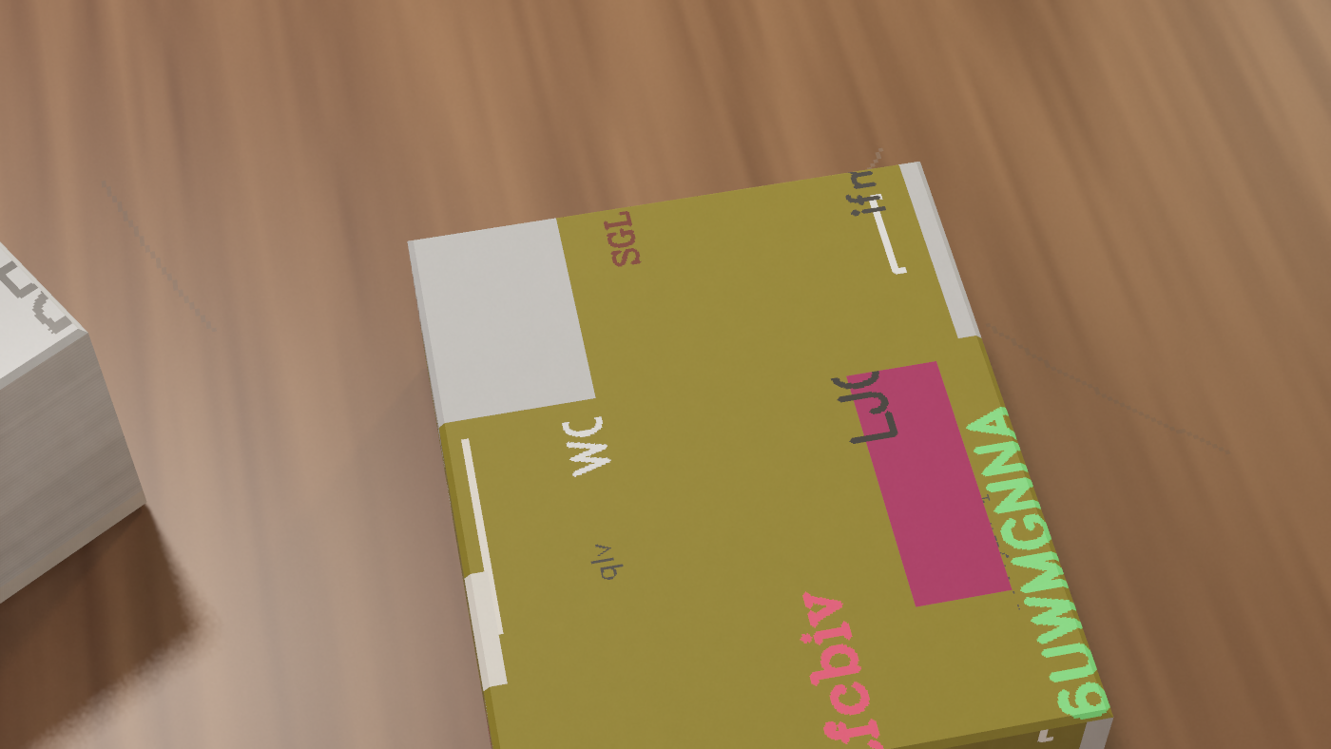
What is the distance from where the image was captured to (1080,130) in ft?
1.184

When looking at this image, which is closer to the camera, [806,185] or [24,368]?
[24,368]

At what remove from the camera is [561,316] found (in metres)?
0.304

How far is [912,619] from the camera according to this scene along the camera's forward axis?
0.908ft

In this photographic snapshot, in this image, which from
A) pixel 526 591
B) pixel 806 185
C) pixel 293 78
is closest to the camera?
pixel 526 591

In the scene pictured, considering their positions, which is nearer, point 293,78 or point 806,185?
point 806,185

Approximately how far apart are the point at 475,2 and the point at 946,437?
0.423 feet

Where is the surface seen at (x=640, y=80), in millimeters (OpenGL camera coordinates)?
(-4, 47, -368)

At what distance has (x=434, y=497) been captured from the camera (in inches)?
12.67

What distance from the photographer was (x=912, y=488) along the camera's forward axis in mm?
288

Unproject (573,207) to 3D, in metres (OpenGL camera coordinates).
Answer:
(-0.014, 0.025, -0.353)

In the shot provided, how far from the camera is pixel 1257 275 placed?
1.128 feet

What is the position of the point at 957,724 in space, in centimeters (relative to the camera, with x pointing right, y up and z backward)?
(3.4, -4.1, -26.9)

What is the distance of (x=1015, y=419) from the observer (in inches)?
12.94

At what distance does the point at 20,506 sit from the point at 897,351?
11.6cm

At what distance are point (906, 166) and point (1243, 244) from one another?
6.1 centimetres

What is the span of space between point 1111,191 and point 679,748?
130 millimetres

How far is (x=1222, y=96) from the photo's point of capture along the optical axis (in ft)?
1.198

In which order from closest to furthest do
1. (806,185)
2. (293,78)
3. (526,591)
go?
(526,591) → (806,185) → (293,78)

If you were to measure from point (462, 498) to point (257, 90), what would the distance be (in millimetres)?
108

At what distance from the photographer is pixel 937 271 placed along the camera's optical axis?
1.011 ft

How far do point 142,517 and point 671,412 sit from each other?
3.10 inches
